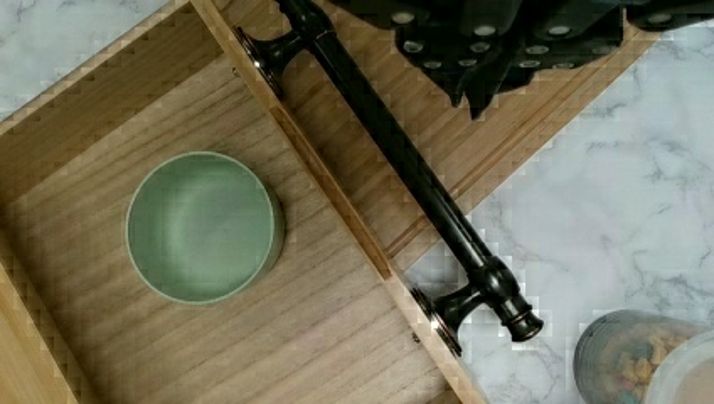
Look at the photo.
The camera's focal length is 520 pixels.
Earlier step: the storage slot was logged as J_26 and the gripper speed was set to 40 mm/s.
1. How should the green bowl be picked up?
Grip it gently by the rim
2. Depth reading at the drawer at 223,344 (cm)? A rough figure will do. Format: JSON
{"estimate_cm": 42}
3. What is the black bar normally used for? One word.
Pulling
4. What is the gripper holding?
Nothing
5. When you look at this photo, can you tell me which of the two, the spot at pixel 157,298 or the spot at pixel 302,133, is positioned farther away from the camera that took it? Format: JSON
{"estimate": "spot at pixel 157,298"}
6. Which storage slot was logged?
J_26
